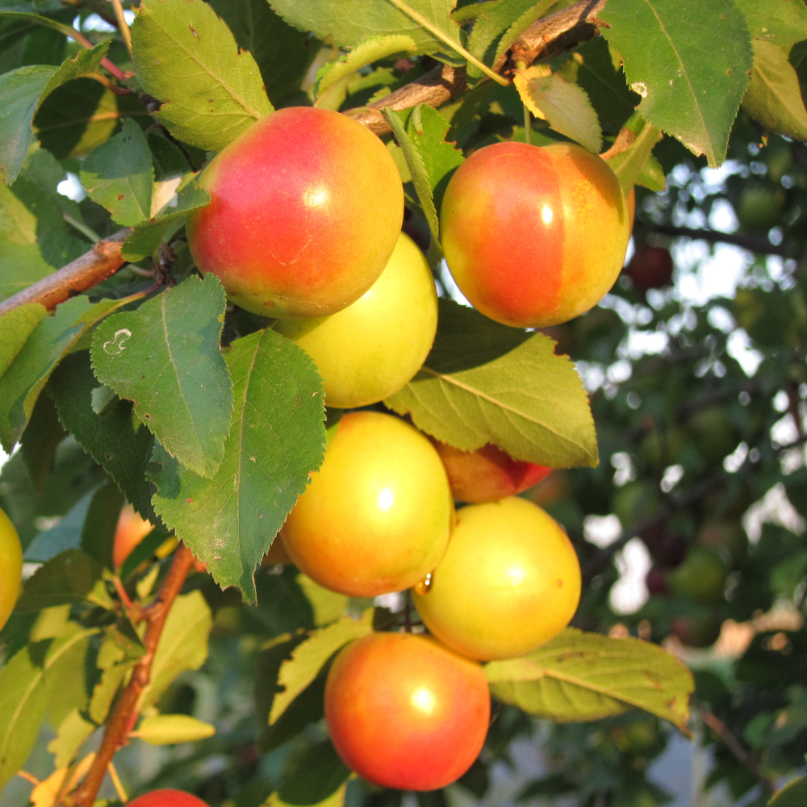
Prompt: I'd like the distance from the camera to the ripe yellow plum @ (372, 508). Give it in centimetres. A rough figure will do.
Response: 24

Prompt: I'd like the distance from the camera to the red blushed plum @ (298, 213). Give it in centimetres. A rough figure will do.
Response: 20

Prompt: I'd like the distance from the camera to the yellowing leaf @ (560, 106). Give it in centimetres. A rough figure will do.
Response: 23

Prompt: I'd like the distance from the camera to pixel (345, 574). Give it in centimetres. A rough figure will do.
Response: 24

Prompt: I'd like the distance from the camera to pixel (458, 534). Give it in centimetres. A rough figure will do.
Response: 27

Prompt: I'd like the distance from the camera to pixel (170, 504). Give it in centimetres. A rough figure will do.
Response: 21

